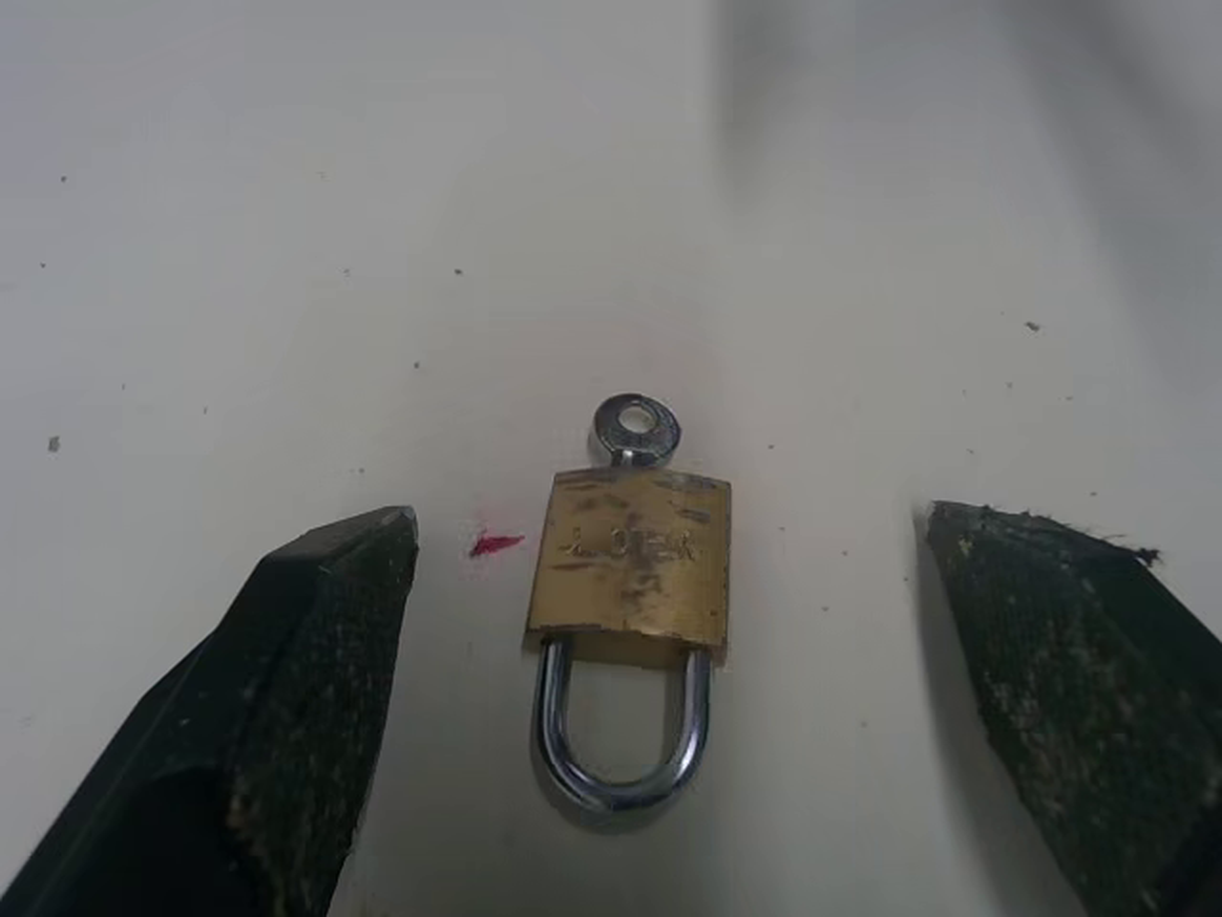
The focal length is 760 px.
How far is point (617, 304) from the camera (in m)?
0.131
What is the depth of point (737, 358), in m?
0.125
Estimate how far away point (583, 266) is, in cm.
13.7
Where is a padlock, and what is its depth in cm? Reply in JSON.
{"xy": [634, 553], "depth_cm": 9.5}
